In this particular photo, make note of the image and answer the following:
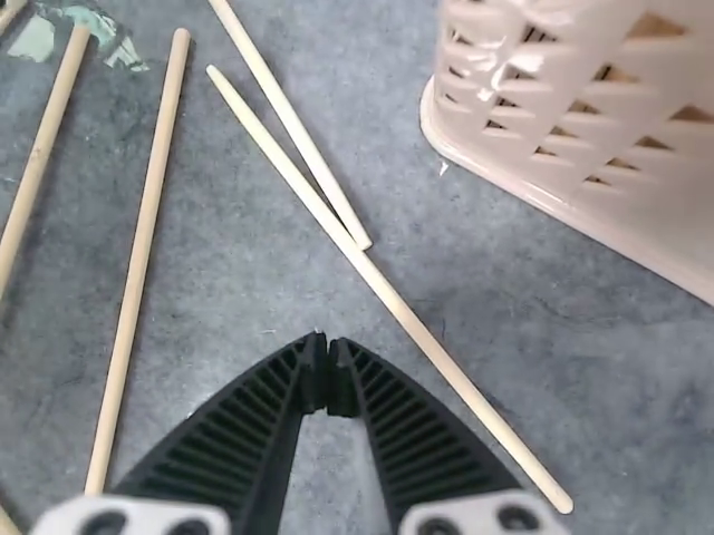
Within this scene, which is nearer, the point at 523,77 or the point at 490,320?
the point at 523,77

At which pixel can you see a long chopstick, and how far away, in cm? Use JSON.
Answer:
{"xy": [379, 283], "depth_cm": 17.1}

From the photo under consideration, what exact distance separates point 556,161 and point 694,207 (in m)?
0.035

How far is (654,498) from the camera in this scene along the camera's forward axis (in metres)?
0.161

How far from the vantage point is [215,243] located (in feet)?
0.598

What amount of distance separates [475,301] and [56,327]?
0.497 ft

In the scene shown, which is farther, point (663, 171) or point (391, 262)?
point (391, 262)

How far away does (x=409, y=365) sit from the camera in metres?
0.173

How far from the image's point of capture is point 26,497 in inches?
7.07

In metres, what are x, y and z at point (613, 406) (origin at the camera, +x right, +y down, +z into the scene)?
(0.080, 0.045, 0.165)

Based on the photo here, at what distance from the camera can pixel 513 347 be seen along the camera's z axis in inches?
6.68

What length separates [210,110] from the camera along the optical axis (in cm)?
18.7

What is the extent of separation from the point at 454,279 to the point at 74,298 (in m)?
0.138

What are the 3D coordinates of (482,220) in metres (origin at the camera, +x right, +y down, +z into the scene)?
(0.040, -0.017, 0.175)

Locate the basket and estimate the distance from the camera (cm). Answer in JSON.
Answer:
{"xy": [558, 110], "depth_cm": 11.4}

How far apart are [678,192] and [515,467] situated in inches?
3.91

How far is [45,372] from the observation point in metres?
0.183

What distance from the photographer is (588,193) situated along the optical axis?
0.147 metres
